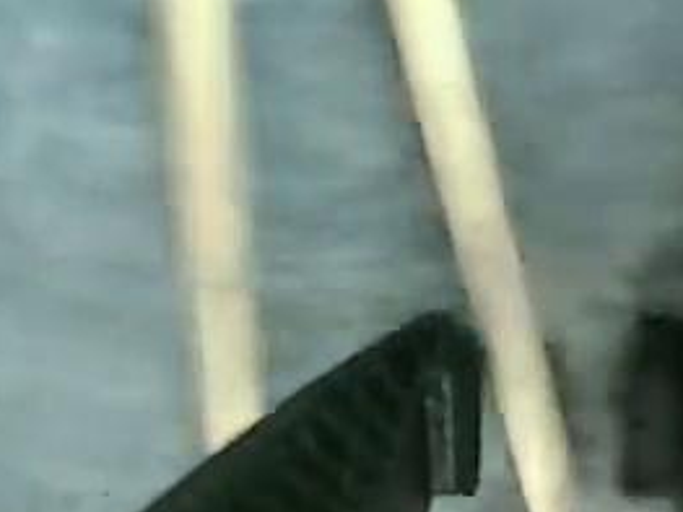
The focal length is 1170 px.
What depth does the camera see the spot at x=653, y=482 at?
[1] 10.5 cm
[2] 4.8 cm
1
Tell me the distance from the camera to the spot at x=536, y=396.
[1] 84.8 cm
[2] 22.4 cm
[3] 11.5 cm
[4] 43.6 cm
3
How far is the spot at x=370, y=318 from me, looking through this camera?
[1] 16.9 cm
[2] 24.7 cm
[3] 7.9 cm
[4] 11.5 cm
4
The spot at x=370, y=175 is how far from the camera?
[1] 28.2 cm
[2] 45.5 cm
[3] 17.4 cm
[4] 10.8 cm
4
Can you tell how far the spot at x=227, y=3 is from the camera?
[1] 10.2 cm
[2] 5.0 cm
1
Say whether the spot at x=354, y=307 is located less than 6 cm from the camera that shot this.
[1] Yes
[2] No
2
